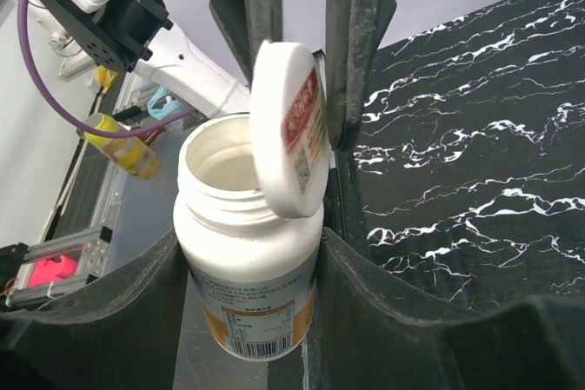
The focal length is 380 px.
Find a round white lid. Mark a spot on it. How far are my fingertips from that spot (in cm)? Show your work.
Where the fingertips would meet: at (253, 233), depth: about 14.9 cm
Round white lid: at (291, 151), depth: about 8.8 cm
Ahead = object depth - fingertip depth = 8.8 - 14.9 = -6.1 cm
Right of the fingertips: about 1.0 cm
Down from the fingertips: about -2.7 cm
Total distance = sqrt(ahead^2 + right^2 + down^2) = sqrt((-6.1)^2 + 1.0^2 + (-2.7)^2) = 6.7 cm
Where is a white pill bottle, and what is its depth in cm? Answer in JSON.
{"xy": [235, 263], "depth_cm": 10.9}
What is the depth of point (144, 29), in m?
0.412
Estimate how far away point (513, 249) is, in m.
0.431
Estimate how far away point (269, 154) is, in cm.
8.3
